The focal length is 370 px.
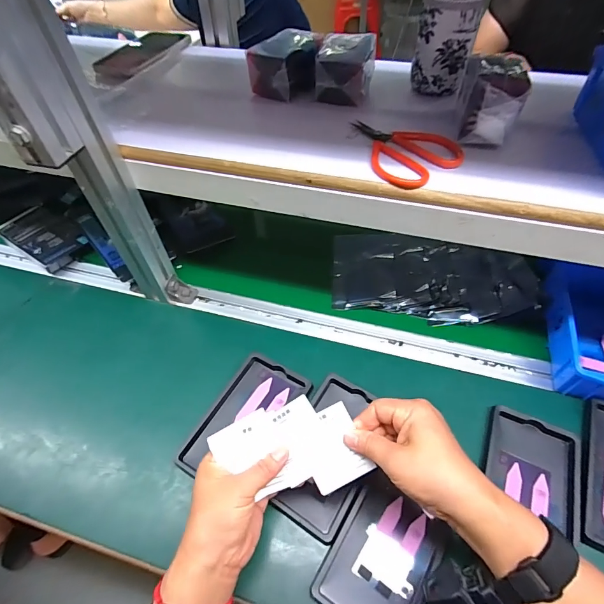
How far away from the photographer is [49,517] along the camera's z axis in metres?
0.39

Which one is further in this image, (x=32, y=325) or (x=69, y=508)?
(x=32, y=325)

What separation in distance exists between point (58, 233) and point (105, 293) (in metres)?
0.17

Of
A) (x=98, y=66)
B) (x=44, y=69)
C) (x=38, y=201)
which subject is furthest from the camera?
(x=38, y=201)

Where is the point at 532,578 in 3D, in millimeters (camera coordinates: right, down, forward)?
(159, 191, 256)

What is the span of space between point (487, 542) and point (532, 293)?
398mm

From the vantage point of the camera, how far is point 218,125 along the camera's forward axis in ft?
1.50

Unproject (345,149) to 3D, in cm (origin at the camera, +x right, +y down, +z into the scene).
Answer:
(4.6, -16.5, 40.0)

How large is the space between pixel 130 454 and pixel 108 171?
31.6 cm

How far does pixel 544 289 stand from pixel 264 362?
41.9cm

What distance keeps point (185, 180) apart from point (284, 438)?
0.31 meters

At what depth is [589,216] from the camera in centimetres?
32.1

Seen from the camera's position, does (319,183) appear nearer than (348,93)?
Yes

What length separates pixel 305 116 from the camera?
45.2 cm

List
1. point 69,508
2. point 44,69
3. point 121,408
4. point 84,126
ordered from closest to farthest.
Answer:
point 44,69 → point 84,126 → point 69,508 → point 121,408

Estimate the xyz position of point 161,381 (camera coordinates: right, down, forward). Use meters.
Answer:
(-0.183, 0.104, 0.483)

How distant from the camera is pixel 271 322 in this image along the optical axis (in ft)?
1.77

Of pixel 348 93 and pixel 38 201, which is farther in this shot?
pixel 38 201

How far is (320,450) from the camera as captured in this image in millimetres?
341

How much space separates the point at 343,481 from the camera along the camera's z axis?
0.34 m

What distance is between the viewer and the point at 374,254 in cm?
60.5

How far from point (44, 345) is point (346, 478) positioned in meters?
0.45

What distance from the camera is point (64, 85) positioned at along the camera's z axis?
328 mm
